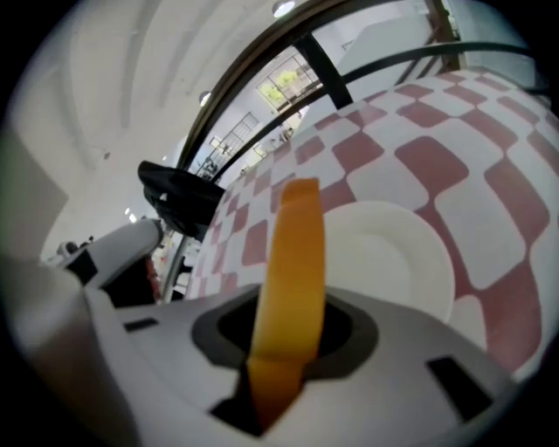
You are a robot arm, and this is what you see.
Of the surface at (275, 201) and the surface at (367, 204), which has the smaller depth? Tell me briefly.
The closer one is the surface at (367, 204).
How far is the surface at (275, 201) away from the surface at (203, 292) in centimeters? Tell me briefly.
About 28.6 centimetres, straight-line.
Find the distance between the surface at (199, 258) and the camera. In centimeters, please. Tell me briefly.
39.8 centimetres, roughly.
